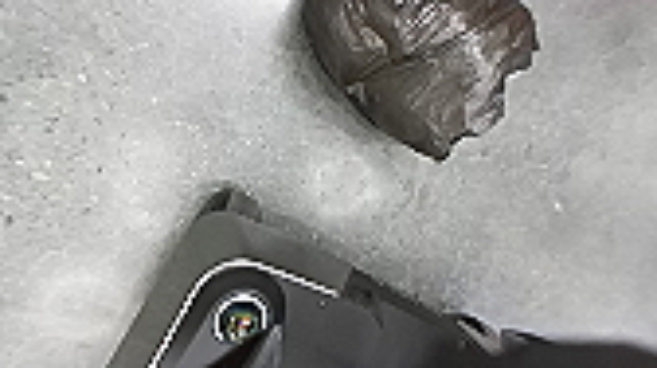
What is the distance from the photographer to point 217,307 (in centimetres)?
35.6

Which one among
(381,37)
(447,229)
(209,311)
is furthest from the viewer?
(447,229)

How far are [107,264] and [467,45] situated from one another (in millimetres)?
643

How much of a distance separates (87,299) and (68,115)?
30.4 centimetres

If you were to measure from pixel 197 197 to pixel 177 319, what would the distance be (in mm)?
299

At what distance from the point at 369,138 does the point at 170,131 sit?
358 millimetres

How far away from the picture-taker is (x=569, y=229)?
934 mm

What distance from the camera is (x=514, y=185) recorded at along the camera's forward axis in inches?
33.28

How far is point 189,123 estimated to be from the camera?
23.18 inches

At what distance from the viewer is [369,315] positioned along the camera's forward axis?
447mm

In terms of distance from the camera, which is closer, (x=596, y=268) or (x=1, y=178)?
(x=1, y=178)

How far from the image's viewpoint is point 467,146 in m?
0.776

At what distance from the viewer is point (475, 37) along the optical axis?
1.462 ft

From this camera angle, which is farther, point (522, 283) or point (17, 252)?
point (522, 283)

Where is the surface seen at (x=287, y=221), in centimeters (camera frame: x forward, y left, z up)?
(66.9, 7.7, -7.0)

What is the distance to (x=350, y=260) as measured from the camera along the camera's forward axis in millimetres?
730

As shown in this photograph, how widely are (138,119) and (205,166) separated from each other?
0.408 ft

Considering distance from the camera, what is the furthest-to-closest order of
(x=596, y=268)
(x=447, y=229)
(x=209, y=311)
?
(x=596, y=268)
(x=447, y=229)
(x=209, y=311)

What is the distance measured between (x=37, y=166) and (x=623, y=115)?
4.198 ft

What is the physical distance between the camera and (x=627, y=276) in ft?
3.418

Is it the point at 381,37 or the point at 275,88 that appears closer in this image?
the point at 381,37

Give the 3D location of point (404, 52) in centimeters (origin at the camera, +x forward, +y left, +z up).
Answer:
(46.4, -10.0, 17.2)

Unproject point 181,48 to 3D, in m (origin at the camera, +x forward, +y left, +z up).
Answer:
(0.565, 0.234, 0.216)
